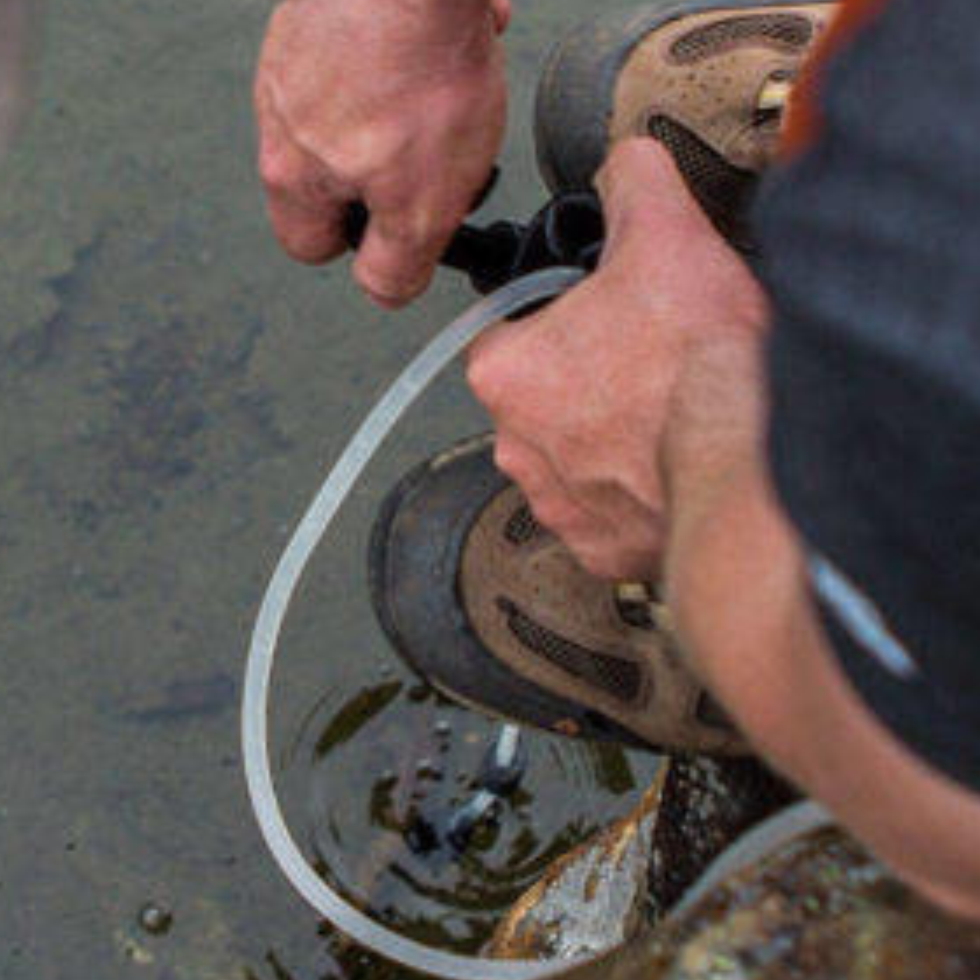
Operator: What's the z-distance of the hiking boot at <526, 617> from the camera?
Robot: 94.7 centimetres.
